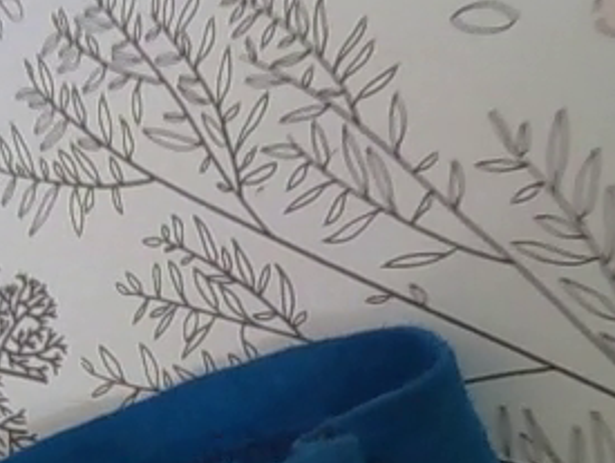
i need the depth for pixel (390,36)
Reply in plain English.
From where the picture was taken, pixel (390,36) is about 11.7 cm away.
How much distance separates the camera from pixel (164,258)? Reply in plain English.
Pixel (164,258) is at a depth of 12.8 cm.
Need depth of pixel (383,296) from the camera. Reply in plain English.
From the look of it, pixel (383,296) is 11.3 cm from the camera.
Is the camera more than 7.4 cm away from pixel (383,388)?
yes
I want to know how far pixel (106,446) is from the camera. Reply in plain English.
From the viewpoint of this photo, pixel (106,446) is 12.4 cm away.
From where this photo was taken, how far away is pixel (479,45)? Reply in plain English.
The distance from the camera to pixel (479,45) is 11.1 cm.
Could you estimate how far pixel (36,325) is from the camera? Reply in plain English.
The photo places pixel (36,325) at a depth of 13.7 cm.
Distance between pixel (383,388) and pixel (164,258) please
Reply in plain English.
From pixel (383,388) to pixel (164,258) it is 3.9 cm.
